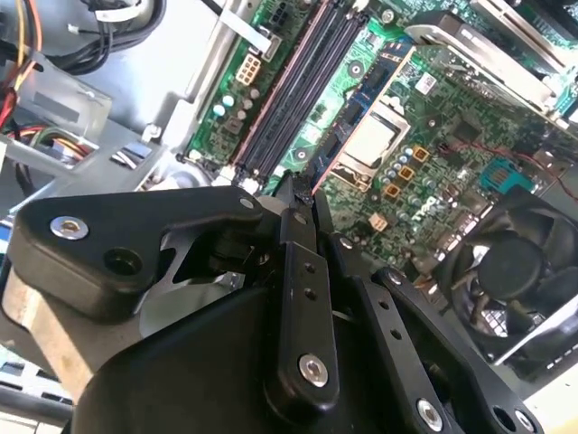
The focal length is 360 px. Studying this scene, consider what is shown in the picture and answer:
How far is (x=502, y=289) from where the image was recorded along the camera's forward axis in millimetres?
229

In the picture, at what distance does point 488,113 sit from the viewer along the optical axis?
282 mm

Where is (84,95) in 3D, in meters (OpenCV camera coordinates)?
(-0.127, -0.075, 0.221)

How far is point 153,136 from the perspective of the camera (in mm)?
273

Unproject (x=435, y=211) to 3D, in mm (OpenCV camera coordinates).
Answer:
(133, -5, 322)

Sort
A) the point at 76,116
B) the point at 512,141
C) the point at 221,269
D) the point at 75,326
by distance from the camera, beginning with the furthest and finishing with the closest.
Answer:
the point at 512,141 > the point at 76,116 > the point at 221,269 > the point at 75,326

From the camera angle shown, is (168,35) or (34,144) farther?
(168,35)

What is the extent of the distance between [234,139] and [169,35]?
88mm

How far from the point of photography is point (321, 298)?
8.4cm

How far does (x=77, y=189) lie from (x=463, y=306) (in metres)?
0.25

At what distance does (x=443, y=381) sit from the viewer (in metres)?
0.09

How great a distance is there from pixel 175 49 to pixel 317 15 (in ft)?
0.35

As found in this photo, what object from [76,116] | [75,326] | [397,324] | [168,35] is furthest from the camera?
[168,35]

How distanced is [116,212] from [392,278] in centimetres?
8.3

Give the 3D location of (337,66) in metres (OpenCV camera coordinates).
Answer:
(0.036, -0.108, 0.256)

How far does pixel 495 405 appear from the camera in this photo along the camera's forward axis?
0.253ft

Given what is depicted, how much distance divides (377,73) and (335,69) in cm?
11.4

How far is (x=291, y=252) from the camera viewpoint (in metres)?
0.10

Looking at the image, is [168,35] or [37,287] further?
[168,35]

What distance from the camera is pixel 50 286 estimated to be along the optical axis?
0.213ft

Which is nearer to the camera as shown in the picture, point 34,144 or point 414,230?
point 34,144

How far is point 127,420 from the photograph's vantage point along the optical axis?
49 mm

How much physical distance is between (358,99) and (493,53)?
98 mm
